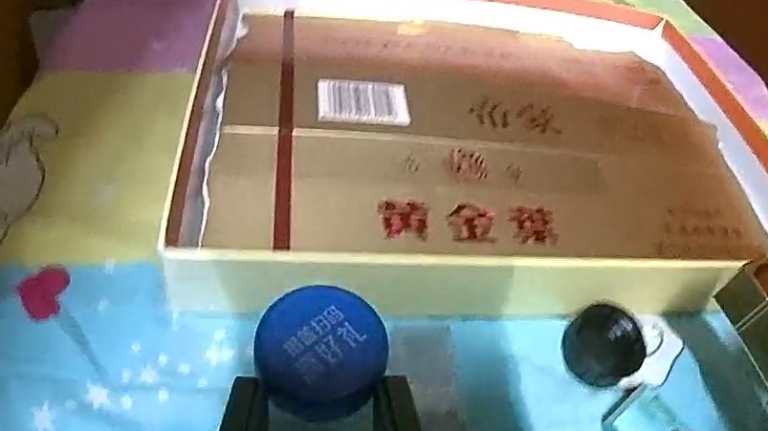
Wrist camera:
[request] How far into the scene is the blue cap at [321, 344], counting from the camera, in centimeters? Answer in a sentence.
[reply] The range from the camera to the blue cap at [321, 344] is 12.2 cm.
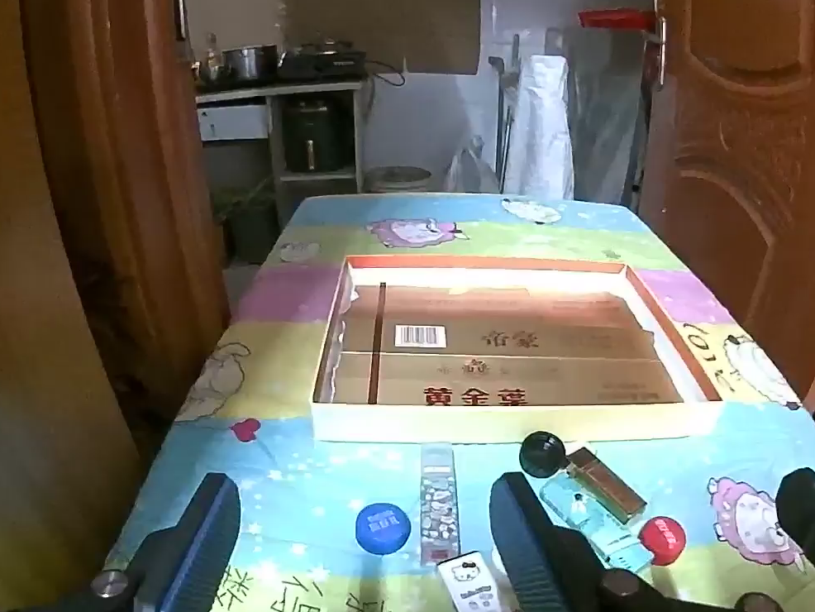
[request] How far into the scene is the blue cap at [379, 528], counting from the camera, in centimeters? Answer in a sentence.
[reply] The range from the camera to the blue cap at [379, 528] is 26.7 cm.
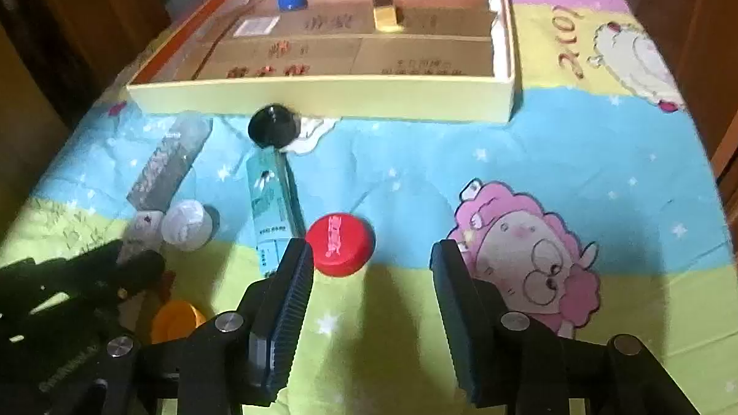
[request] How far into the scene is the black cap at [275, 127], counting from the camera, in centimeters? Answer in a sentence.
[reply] The range from the camera to the black cap at [275, 127] is 23.1 cm.
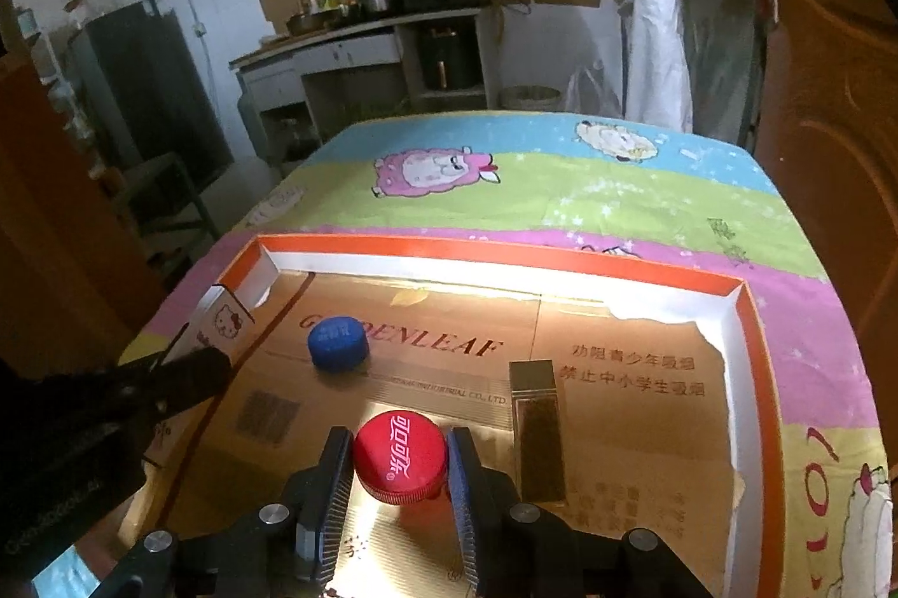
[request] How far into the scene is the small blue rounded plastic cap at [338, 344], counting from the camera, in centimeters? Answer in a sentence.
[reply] The range from the camera to the small blue rounded plastic cap at [338, 344] is 19.1 cm.
